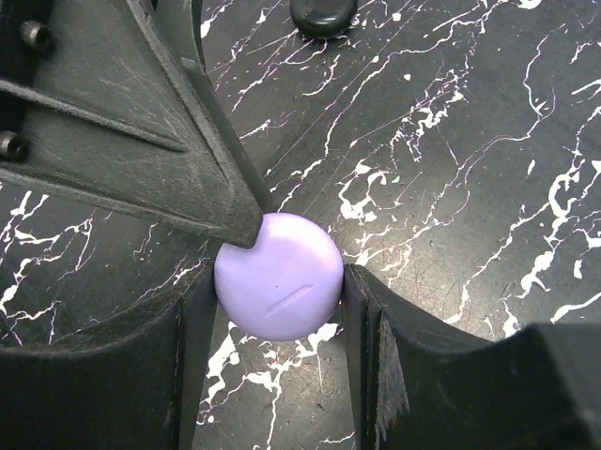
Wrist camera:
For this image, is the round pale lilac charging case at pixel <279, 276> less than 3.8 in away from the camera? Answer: no
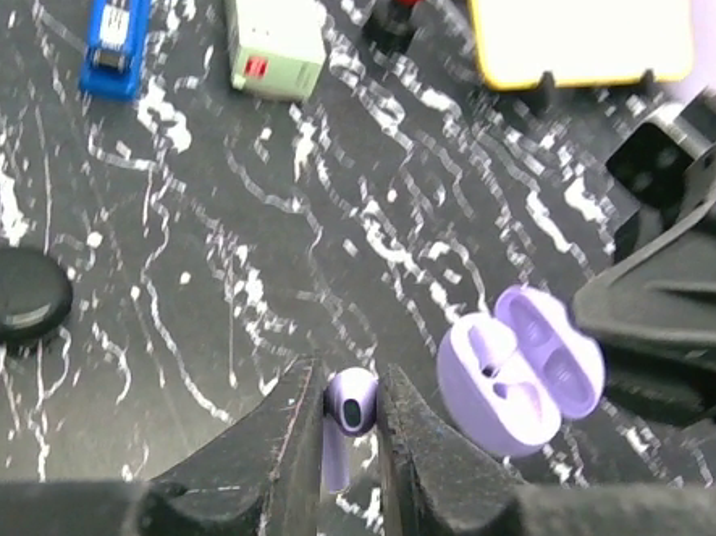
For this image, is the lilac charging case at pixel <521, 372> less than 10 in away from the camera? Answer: yes
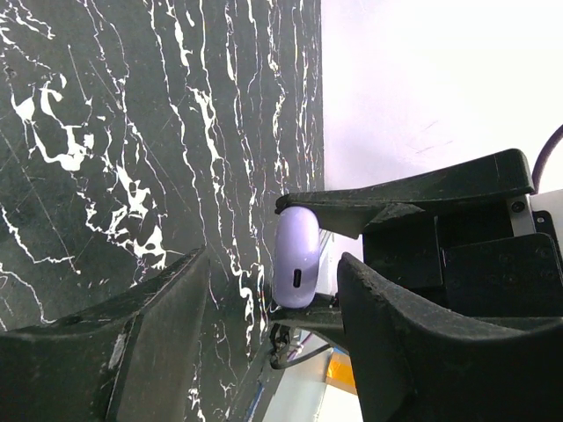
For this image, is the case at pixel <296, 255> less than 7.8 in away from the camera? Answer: yes
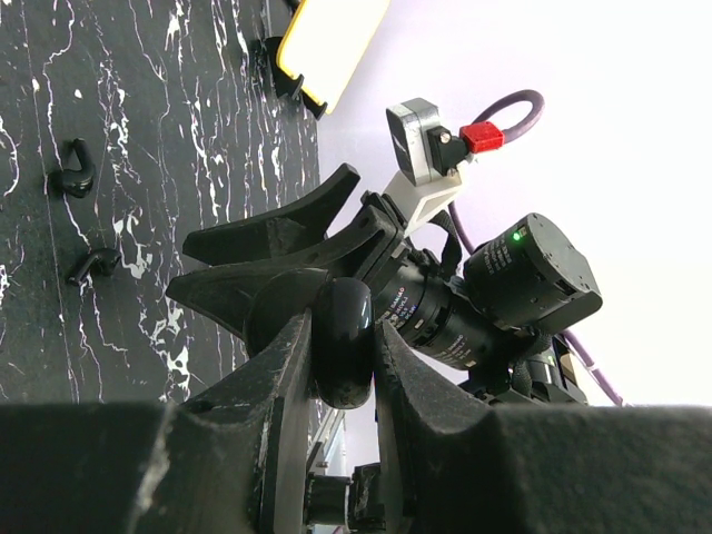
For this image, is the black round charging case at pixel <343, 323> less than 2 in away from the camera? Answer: no
